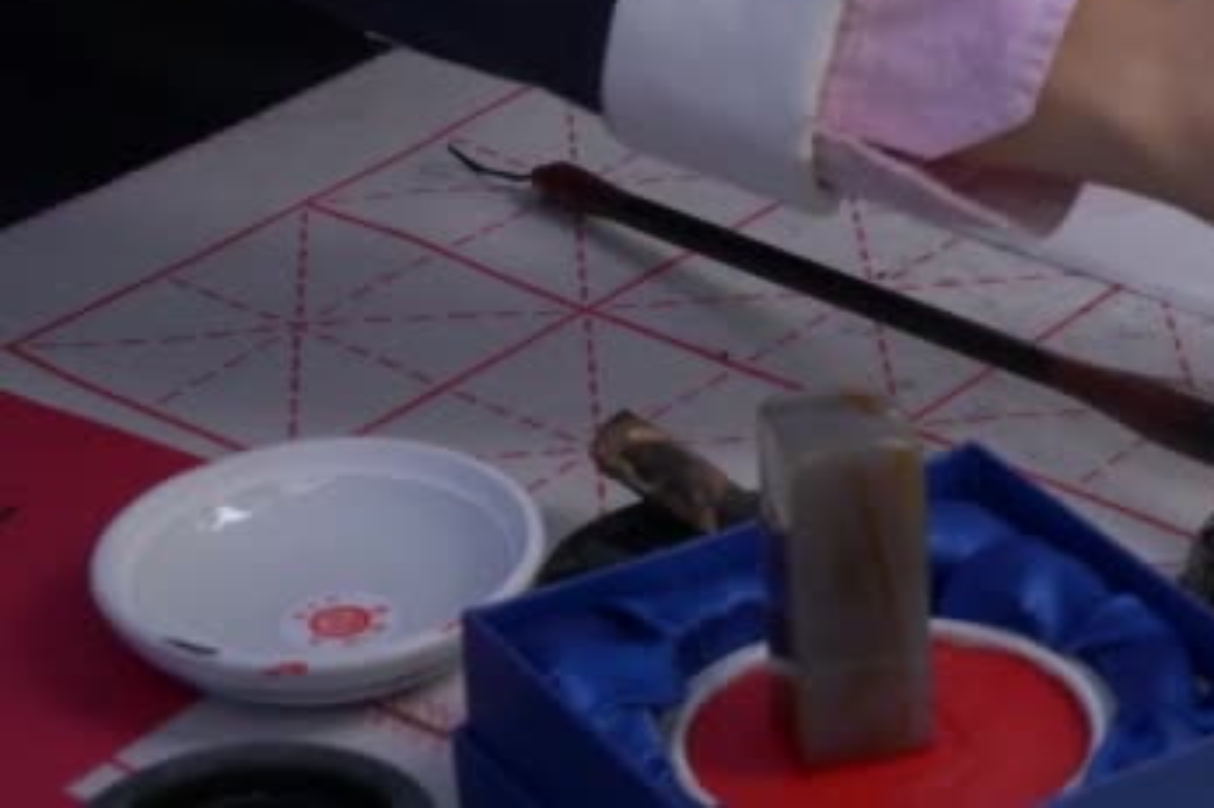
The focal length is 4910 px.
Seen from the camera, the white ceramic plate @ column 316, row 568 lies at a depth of 114.8 cm.
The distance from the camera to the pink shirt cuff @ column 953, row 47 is 113.0 cm.
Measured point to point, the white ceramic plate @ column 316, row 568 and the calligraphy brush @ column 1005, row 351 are 18.4 cm apart.
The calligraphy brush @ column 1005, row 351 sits 122.4 cm from the camera.
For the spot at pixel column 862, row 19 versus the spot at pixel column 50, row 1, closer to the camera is the spot at pixel column 862, row 19.
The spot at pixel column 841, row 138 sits 114.3 cm from the camera.
